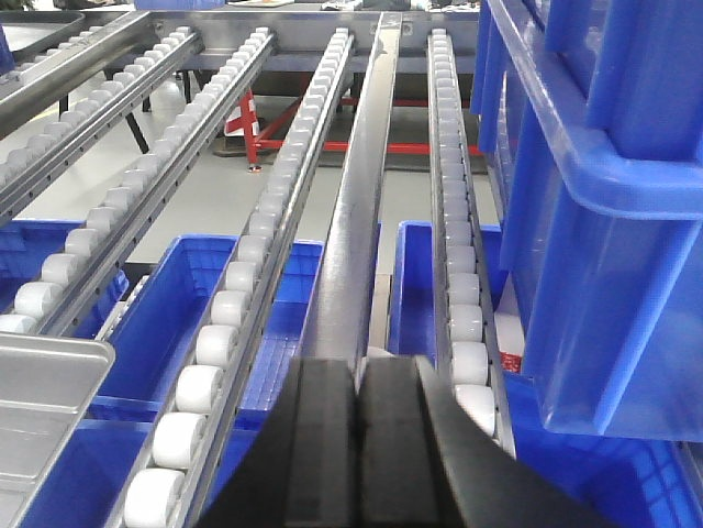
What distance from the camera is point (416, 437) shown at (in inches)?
3.52

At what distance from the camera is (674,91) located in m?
0.190

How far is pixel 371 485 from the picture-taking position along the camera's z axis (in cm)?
7.9

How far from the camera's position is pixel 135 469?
300mm

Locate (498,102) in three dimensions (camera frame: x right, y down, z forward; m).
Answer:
(0.128, -0.124, 0.472)

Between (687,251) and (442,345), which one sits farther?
(442,345)

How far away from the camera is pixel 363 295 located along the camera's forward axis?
0.375 metres

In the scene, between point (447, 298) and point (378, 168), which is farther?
point (378, 168)

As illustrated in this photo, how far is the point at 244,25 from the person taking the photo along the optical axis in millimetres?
953

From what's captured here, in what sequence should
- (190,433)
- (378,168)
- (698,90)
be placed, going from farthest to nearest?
(378,168) > (190,433) > (698,90)

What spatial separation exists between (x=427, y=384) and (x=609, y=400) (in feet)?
0.668

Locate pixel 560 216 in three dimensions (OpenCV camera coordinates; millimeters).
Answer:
(97, -14, 251)

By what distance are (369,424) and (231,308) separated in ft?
0.993

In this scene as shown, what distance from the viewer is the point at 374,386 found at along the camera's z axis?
0.103 metres

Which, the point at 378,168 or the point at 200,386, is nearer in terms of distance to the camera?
the point at 200,386

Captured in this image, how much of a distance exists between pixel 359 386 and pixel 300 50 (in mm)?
950

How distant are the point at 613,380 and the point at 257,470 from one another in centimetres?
23.0

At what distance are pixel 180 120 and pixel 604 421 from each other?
0.569 metres

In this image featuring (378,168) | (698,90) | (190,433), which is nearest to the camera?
(698,90)

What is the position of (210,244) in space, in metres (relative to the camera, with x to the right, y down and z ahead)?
(-0.290, -0.002, 1.110)

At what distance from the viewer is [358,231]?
0.443 metres

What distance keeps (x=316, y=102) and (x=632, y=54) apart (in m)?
0.526

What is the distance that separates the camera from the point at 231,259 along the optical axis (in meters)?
0.443
